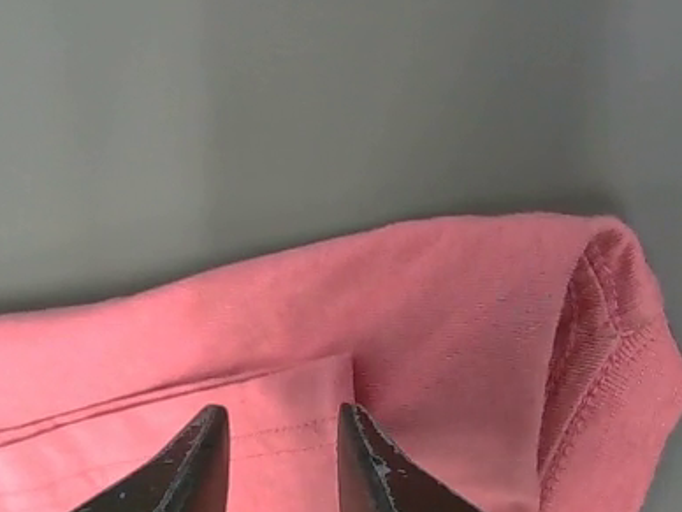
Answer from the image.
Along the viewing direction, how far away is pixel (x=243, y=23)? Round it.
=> About 16 cm from the camera.
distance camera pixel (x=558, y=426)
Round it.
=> Its depth is about 14 cm.
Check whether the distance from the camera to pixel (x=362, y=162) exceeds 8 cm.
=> Yes
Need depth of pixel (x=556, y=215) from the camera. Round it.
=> Maybe 14 cm.
